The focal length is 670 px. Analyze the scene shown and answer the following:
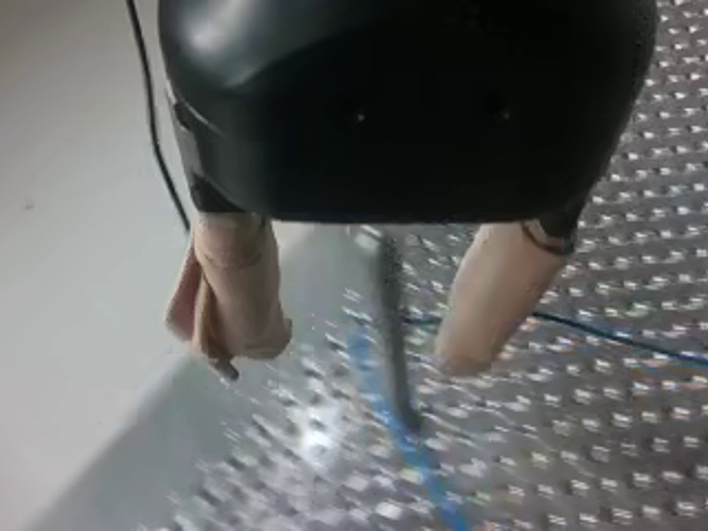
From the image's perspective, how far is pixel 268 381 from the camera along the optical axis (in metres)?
0.350

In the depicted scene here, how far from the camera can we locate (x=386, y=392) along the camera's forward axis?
1.119ft

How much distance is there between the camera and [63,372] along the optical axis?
370mm

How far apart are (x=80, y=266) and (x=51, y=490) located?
137 mm

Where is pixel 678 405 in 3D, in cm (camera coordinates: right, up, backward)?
(15.4, -6.7, -32.5)

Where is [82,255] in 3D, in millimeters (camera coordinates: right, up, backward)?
(-168, 6, -413)

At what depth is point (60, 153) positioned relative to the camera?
1.526ft

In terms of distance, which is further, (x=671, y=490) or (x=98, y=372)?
(x=98, y=372)

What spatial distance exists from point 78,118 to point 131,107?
3.9cm

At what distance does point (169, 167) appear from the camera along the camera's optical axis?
0.443m

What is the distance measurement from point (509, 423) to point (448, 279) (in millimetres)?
86

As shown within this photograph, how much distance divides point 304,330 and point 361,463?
79mm

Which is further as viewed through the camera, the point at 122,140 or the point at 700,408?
the point at 122,140

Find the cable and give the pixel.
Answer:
(408, 441)

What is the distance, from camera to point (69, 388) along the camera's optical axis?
0.364 meters

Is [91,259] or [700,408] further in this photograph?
[91,259]

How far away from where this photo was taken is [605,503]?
30.5cm

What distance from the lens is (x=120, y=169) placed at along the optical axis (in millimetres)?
450
